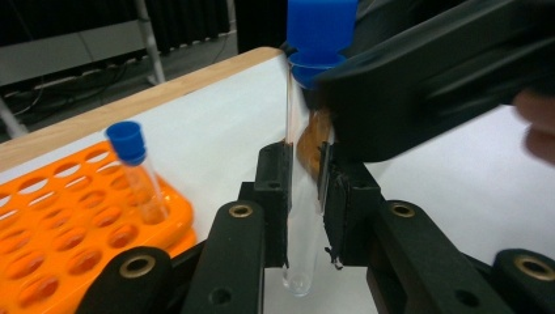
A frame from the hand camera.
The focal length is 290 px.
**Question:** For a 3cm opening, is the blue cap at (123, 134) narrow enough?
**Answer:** yes

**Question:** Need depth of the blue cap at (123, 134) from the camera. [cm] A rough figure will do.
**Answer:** about 14cm

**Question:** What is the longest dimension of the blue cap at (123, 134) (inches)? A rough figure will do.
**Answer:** about 1in

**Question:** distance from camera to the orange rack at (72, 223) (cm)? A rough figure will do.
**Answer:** about 18cm

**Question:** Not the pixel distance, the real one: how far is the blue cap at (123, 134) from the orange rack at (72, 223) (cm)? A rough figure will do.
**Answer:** about 9cm

